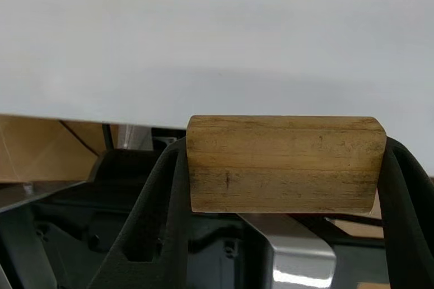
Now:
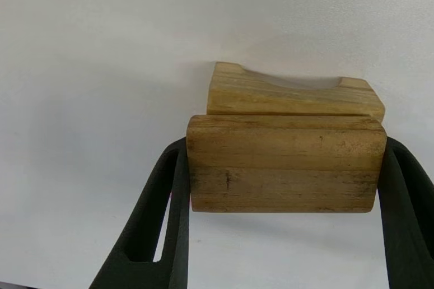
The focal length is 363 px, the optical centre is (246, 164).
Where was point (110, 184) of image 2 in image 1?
[22, 17]
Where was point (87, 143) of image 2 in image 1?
out of view
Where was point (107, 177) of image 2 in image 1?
[18, 11]
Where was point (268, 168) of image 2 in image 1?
moved
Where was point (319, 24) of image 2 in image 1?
out of view
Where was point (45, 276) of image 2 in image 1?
[5, 106]
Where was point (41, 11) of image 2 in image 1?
out of view
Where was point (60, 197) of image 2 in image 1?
out of view
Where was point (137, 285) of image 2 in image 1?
on the gripper
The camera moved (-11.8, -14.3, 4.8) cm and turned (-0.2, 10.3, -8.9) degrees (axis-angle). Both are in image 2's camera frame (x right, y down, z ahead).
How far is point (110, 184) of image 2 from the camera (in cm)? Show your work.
Same point in image 1: (22, 17)
Lens distortion: small
With the camera's turn undone = (22, 17) rotated by (0.2, -10.3, 8.9) degrees = (-50, -48)
Parallax in y = -48 - 184 = -232 px
Pixels from centre = -48 - 164 = -212 px
Depth = (focal length * move down - pixels from centre * move ahead) / parallax = (363 * (-14.3) - (-212) * 4.8) / (-232) = (-5190.9 - (-1017.6)) / (-232) = -4173.3 / (-232) = 18.0 cm
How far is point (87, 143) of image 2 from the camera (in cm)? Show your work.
Same point in image 1: out of view, so can't triangulate
Estimated depth: about 16.7 cm
